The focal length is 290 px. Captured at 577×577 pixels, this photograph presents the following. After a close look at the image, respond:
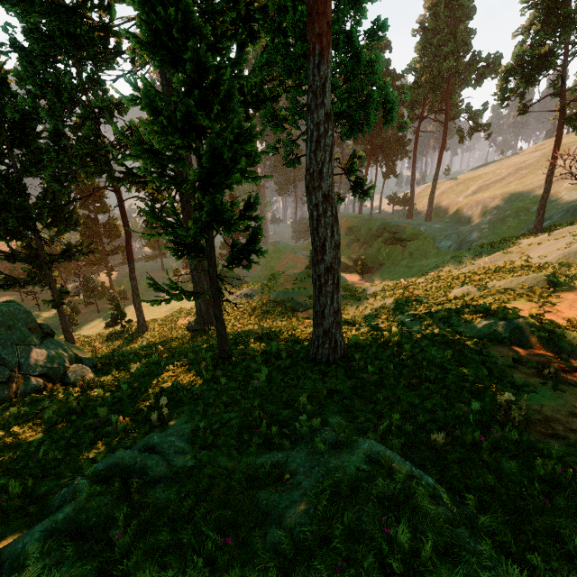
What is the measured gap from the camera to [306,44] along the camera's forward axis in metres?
14.7

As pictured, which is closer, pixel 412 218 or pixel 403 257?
pixel 403 257

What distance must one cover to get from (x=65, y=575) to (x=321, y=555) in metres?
2.90

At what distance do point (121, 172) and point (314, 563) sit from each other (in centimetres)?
2889

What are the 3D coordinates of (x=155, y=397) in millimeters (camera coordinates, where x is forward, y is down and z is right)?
(9125, 3436, -4206)

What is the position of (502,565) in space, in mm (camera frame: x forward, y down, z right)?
(2922, 2808, 2169)

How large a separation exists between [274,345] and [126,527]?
7935 millimetres

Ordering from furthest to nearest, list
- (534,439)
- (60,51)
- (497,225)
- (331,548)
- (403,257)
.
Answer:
1. (403,257)
2. (497,225)
3. (60,51)
4. (534,439)
5. (331,548)

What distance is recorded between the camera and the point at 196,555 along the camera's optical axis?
3.53m

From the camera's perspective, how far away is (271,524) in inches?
153

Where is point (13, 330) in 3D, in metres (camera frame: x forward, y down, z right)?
(11.23, 1.63, -10.72)

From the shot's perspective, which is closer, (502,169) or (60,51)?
(60,51)

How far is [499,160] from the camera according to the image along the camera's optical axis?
73.3 m

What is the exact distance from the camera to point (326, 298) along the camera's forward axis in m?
9.25

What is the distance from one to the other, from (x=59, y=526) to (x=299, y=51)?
1897 centimetres

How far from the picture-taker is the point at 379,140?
58.9 meters

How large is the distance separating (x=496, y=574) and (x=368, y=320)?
1375 cm

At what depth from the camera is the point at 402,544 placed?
284 cm

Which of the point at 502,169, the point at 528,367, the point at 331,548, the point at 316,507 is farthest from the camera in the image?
the point at 502,169

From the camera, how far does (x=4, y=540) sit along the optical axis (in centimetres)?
421

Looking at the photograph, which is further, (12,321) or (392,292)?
(392,292)

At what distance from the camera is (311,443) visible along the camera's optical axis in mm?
5363

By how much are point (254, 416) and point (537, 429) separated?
604cm
